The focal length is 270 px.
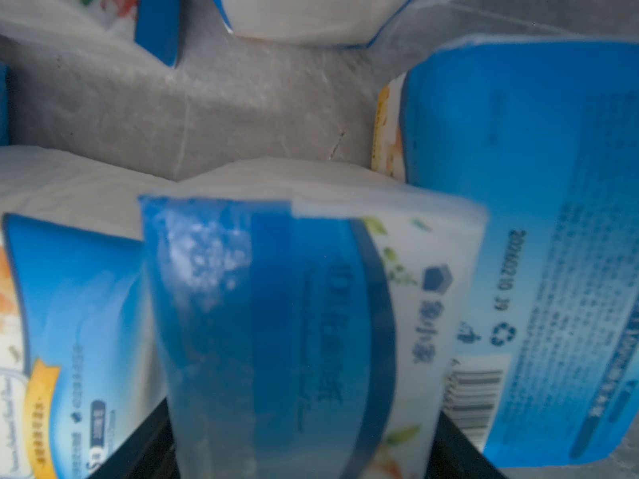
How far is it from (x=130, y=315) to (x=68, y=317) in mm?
16

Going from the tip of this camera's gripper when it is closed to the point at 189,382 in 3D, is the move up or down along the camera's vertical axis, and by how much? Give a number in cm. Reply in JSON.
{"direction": "up", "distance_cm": 2.2}

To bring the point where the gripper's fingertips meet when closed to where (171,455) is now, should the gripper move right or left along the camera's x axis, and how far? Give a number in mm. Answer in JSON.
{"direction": "left", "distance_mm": 28}

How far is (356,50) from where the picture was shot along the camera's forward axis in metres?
0.119

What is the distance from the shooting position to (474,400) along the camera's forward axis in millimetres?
91

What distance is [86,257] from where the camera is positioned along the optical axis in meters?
0.067

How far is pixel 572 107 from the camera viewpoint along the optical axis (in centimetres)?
6.8

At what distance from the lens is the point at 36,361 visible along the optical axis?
0.231 ft

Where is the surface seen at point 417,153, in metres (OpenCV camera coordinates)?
(0.028, -0.023, 0.081)

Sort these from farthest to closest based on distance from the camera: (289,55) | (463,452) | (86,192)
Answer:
(289,55), (86,192), (463,452)

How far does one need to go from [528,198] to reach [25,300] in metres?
0.134

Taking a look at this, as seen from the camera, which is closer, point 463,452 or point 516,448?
point 463,452

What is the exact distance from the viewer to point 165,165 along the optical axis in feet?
0.406

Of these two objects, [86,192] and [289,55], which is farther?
[289,55]

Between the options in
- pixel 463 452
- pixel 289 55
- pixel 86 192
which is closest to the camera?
pixel 463 452

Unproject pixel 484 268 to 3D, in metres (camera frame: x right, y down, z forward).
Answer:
(0.044, 0.007, 0.077)

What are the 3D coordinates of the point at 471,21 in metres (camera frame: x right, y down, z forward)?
(0.065, -0.088, 0.121)

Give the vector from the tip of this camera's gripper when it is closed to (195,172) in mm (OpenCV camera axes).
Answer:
(-53, -80, 31)

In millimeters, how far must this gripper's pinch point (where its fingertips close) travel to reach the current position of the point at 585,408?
96

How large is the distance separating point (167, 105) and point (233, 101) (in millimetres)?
30

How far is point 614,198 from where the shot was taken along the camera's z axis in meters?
0.075

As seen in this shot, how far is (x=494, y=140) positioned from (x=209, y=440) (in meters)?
0.092

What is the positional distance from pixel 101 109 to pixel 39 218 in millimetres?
74

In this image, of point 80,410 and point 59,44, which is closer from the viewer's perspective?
point 80,410

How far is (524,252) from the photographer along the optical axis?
0.253 feet

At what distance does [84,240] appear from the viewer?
0.220 ft
